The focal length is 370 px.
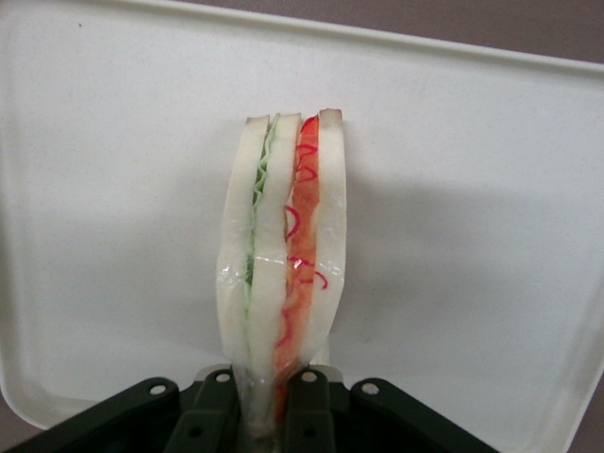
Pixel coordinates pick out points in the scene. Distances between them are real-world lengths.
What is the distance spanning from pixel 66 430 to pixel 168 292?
13.7 centimetres

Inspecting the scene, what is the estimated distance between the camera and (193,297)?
228 millimetres

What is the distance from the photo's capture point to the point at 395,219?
0.21 m

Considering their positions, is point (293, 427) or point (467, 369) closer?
point (293, 427)

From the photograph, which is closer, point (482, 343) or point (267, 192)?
point (267, 192)

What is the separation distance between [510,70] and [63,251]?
0.891 ft

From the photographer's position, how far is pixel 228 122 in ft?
0.65

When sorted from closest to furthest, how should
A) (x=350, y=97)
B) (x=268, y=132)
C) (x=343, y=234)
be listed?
(x=343, y=234), (x=268, y=132), (x=350, y=97)

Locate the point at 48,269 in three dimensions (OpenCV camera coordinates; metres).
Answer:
(-0.157, 0.023, 0.223)

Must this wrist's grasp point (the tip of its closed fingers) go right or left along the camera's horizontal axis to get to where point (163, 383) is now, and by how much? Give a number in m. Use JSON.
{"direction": "left", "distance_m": 0.031}

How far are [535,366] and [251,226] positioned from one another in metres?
0.22

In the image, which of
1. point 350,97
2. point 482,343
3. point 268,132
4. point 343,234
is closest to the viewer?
point 343,234

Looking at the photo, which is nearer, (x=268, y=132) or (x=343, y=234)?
(x=343, y=234)

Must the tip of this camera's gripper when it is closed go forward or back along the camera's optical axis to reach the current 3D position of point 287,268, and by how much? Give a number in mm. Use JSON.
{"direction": "back", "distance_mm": 38}

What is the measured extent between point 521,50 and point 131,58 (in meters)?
0.20

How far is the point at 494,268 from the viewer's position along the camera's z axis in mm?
221

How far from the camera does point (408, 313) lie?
0.754ft

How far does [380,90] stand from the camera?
0.19 meters

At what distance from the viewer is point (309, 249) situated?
0.13 metres

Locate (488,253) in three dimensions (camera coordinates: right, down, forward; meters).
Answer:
(0.110, 0.013, 0.218)

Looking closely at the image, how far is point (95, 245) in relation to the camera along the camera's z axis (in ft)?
0.72

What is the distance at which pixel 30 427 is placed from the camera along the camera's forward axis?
260 mm

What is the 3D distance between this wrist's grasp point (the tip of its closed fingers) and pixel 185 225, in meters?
0.10

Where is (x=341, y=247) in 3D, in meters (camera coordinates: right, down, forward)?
(0.013, 0.006, 0.132)

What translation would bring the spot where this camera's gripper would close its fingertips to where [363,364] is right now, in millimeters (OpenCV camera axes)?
(51, 36, 78)

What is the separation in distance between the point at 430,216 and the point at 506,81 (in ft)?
0.26

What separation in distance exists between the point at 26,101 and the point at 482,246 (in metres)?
0.27
